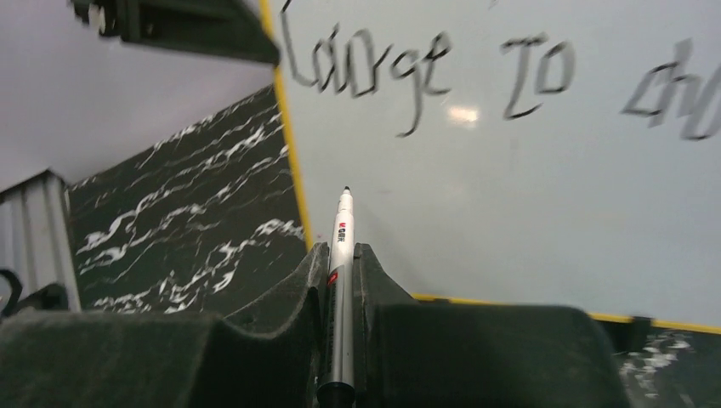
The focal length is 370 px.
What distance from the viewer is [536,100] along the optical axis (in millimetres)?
212

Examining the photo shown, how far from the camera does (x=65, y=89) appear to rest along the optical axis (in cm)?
47.7

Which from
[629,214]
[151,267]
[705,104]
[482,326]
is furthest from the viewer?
[151,267]

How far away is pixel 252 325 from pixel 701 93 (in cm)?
24.8

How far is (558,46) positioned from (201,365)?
22.4cm

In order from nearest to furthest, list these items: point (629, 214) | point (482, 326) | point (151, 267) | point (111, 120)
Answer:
1. point (482, 326)
2. point (629, 214)
3. point (151, 267)
4. point (111, 120)

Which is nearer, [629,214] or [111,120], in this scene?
[629,214]

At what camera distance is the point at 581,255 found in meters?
0.260

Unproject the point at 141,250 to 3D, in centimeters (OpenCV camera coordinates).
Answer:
(-25.6, 5.0, 42.6)

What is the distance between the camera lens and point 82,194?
0.500m

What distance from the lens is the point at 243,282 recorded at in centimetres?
38.2

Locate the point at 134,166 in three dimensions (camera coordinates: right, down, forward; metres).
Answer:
(-0.321, -0.059, 0.518)

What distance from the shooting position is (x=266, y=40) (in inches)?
9.02

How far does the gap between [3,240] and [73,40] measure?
27.1 centimetres

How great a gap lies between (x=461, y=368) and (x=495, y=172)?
0.755 ft

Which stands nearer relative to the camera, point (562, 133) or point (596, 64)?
point (596, 64)

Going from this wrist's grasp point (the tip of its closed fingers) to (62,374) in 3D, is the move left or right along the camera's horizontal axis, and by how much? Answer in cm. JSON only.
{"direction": "left", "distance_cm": 1.7}

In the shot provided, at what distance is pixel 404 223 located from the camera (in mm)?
286

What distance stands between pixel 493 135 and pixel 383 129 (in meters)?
0.070

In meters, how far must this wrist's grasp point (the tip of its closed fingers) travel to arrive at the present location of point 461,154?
0.130

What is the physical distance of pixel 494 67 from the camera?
0.683 ft

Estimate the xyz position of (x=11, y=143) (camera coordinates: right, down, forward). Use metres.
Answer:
(-0.460, -0.085, 0.479)

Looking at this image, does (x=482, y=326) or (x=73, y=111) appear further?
(x=73, y=111)

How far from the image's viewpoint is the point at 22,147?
0.489 meters

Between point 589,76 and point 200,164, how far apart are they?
457 mm

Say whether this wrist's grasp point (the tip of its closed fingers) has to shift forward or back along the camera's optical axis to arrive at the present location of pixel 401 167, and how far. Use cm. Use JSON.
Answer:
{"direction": "forward", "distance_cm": 11.0}

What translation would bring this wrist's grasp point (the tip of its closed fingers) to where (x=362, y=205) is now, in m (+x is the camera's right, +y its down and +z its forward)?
(0.009, -0.019, 0.137)
